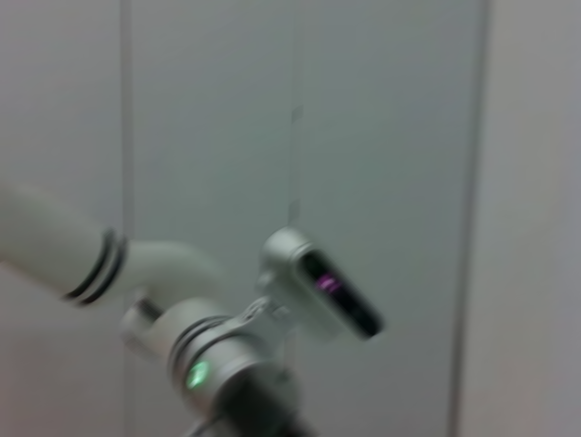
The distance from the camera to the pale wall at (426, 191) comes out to 136 cm.
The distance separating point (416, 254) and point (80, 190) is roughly 75 cm.
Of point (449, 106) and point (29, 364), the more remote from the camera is point (29, 364).
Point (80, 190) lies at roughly 147 cm from the camera.
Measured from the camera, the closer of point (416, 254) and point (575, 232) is point (575, 232).
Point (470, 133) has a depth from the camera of 133 cm.
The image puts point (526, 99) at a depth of 107 cm.
